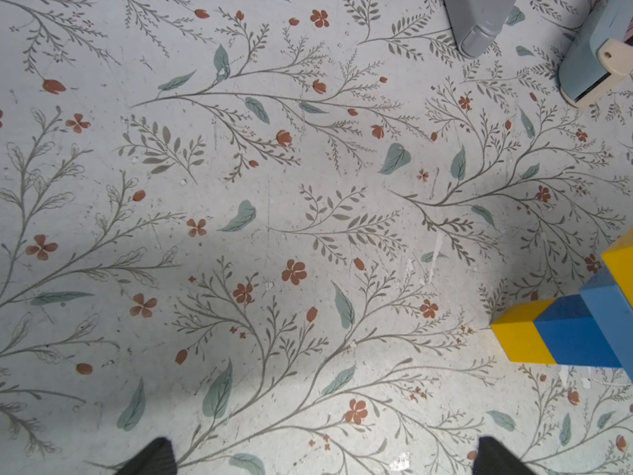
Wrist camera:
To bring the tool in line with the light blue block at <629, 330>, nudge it right.
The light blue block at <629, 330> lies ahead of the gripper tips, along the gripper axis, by 2.7 inches.
